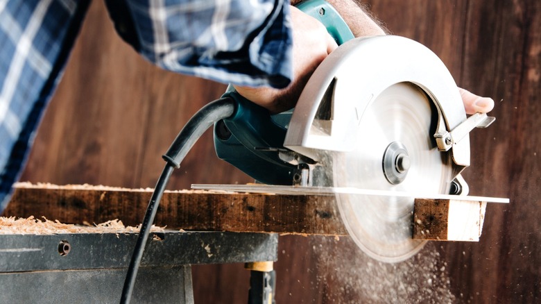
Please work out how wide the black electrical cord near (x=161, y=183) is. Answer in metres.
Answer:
Just about 0.009 meters.
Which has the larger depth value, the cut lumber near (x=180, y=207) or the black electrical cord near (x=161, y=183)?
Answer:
Farther: the cut lumber
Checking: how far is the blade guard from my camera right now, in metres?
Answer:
The depth is 0.952 meters.
